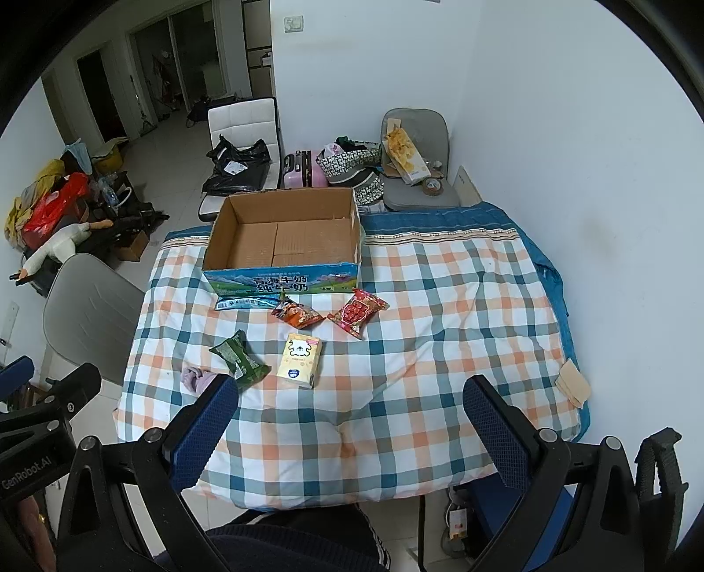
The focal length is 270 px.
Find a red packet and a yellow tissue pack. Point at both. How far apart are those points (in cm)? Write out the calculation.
Red packet: pixel (357, 310), depth: about 56.4 cm
Yellow tissue pack: pixel (299, 359), depth: about 48.4 cm
Offset in the image plane: about 13.8 cm
Depth offset = 56.4 - 48.4 = 8.0 cm
Straight-line distance = sqrt(offset in the image plane^2 + depth offset^2) = sqrt(13.8^2 + 8.0^2) = 16.0 cm
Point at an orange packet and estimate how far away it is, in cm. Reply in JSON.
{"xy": [299, 313], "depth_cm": 54.3}
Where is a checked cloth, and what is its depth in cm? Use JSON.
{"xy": [441, 330], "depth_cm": 56.4}
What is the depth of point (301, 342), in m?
0.501
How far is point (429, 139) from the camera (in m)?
1.260
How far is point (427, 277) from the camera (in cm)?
63.0
